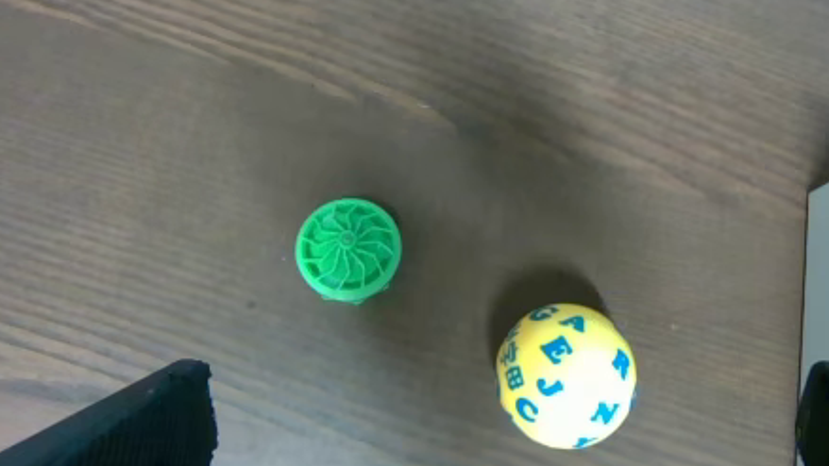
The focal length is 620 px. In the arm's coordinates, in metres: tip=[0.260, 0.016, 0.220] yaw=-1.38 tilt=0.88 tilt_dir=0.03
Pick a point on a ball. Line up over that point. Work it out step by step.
Ball: pixel (565, 363)
Spot straight below the gripper: (408, 426)
Offset right in the image ≈ 0.063 m
Offset up in the image ≈ 0.025 m
Image right, in the arm's axes = (cos(yaw), sin(yaw)) = (cos(-1.38), sin(-1.38)) = (0.190, -0.982)
Image up, in the arm's axes = (-sin(yaw), cos(yaw)) = (0.982, 0.190)
Move = offset right · image right + offset up · image up = 0.063 · (0.190, -0.982) + 0.025 · (0.982, 0.190) = (0.037, -0.057) m
Goal = tip + move = (0.260, 0.016) + (0.037, -0.057) = (0.297, -0.041) m
Distance to move = √(0.037² + (-0.057)²) = 0.068 m
Lined up already (within 0.02 m)? 0.068 ≥ 0.02, so no
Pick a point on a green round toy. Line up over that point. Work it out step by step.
Green round toy: pixel (348, 242)
Spot straight below the gripper: (408, 426)
Offset right in the image ≈ -0.036 m
Offset up in the image ≈ 0.084 m
Image right, in the arm's axes = (cos(yaw), sin(yaw)) = (cos(-1.38), sin(-1.38)) = (0.190, -0.982)
Image up, in the arm's axes = (-sin(yaw), cos(yaw)) = (0.982, 0.190)
Move = offset right · image right + offset up · image up = -0.036 · (0.190, -0.982) + 0.084 · (0.982, 0.190) = (0.076, 0.051) m
Goal = tip + move = (0.260, 0.016) + (0.076, 0.051) = (0.336, 0.067) m
Distance to move = √(0.076² + 0.051²) = 0.092 m
Lined up already (within 0.02 m)? 0.092 ≥ 0.02, so no
